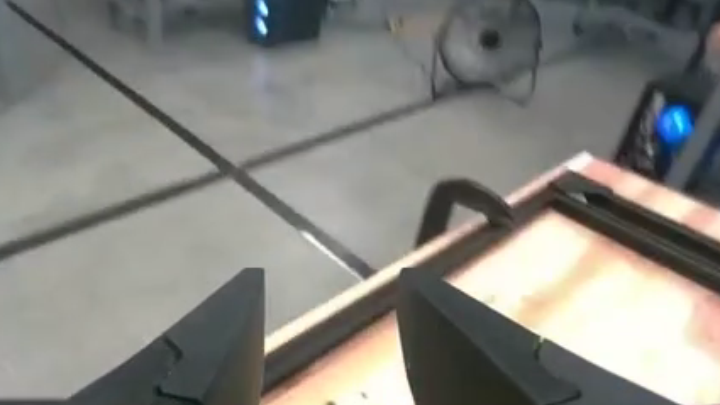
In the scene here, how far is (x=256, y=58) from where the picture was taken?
3356 mm

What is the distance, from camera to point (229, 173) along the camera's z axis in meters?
2.242

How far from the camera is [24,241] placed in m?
1.726

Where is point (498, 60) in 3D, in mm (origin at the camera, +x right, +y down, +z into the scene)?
(765, -798, 3181)

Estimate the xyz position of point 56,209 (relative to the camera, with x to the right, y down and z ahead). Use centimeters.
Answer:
(-111.1, 2.5, 188.7)

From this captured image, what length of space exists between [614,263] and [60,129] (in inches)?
94.88

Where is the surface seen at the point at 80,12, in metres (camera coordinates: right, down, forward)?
(-1.962, -1.337, 3.621)

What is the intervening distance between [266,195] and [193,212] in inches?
11.97

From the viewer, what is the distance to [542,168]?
2.633 meters

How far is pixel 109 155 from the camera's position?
223.7 centimetres

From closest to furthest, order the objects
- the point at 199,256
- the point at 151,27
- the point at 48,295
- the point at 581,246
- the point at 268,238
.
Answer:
the point at 581,246, the point at 48,295, the point at 199,256, the point at 268,238, the point at 151,27

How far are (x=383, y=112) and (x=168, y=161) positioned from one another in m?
1.188

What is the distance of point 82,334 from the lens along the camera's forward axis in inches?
57.29

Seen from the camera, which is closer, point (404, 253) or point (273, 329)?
point (273, 329)

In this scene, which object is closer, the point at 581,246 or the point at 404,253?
the point at 581,246

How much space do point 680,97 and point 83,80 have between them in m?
2.761

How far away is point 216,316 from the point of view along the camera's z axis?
0.258 feet

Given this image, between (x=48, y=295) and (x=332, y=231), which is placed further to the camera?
(x=332, y=231)

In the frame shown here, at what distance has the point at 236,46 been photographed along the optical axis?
348.2 centimetres

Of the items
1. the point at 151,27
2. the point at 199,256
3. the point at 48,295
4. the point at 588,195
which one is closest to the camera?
the point at 588,195

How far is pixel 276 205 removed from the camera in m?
2.104

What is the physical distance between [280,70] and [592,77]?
201.4 centimetres

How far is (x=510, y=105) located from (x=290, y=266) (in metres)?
1.898
